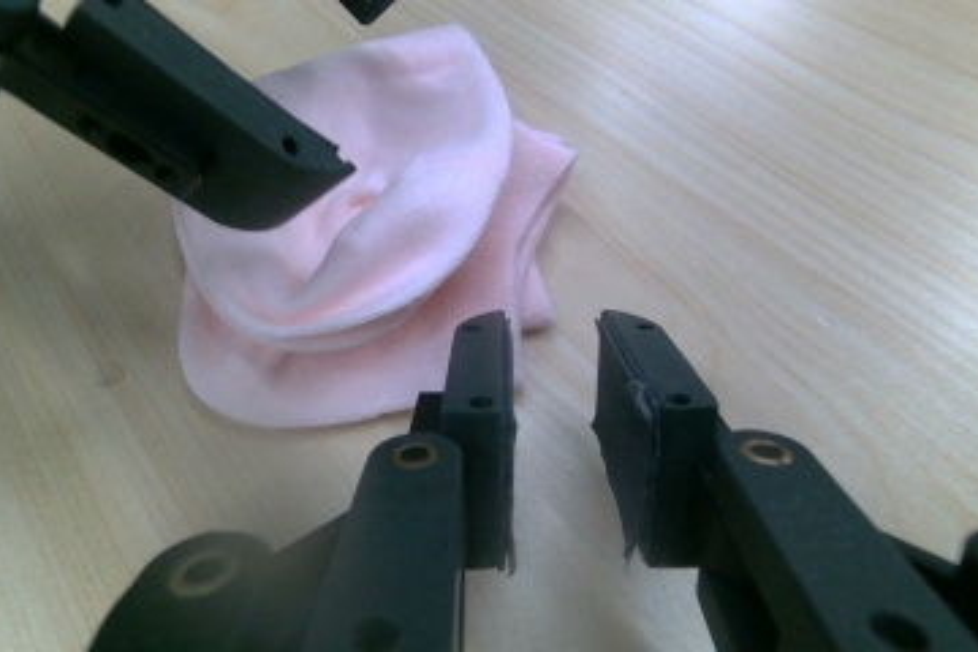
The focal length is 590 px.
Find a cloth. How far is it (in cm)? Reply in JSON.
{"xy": [327, 300], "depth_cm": 11.2}
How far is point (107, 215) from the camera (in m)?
0.155
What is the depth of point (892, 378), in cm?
12.9
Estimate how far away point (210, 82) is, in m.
0.080
